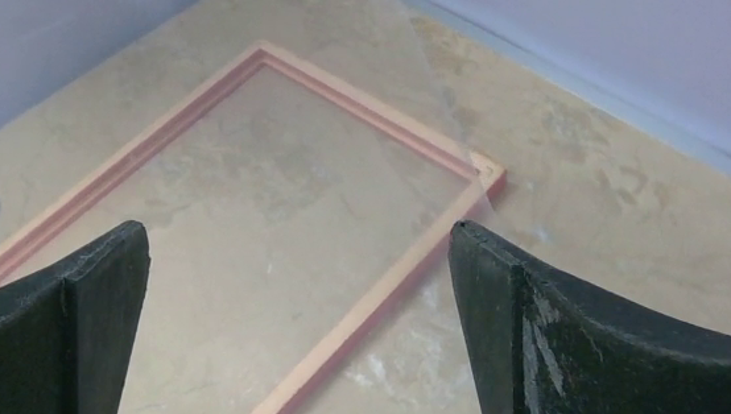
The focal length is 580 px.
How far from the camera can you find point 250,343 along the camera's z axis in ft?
1.525

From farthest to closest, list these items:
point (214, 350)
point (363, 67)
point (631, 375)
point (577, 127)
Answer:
point (363, 67) > point (577, 127) > point (214, 350) > point (631, 375)

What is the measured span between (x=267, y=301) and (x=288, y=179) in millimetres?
127

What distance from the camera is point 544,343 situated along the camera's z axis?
9.8 cm

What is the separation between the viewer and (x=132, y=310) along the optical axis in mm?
130

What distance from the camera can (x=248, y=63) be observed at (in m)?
0.651

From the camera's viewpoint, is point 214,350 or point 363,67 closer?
point 214,350

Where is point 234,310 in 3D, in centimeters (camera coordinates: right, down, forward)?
(-11.3, 8.8, 48.4)

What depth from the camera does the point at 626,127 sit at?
0.527m

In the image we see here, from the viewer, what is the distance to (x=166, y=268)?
51.8 cm

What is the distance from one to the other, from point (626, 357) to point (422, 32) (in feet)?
2.001

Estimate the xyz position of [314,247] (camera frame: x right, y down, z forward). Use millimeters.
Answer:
(-46, 35, 507)

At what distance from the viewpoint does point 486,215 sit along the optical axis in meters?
0.496

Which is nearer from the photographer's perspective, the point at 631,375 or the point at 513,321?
the point at 631,375

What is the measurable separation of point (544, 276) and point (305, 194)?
0.443m

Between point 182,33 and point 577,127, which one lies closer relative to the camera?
point 577,127

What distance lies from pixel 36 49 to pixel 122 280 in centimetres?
71.2

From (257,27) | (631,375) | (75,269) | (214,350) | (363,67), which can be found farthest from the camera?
(257,27)

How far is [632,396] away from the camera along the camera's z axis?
0.073m

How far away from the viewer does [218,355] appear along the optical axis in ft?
1.520

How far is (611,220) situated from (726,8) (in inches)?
6.84

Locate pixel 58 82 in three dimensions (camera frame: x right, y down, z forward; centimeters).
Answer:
(-41.6, -16.8, 72.6)

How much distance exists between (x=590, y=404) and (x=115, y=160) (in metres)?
0.592
